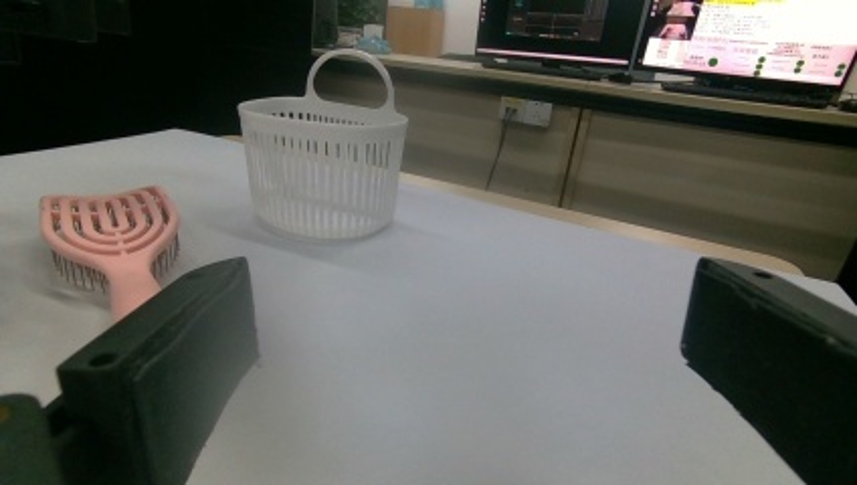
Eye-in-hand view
Q: Does the basket seen at (x=322, y=146) measure more than 2.7 inches in width?
a. No
b. Yes
A: b. Yes
Q: As seen in the frame, should the basket seen at (x=322, y=146) be carried up or down to reach the handle seen at (x=340, y=53)?
a. up
b. down
A: a. up
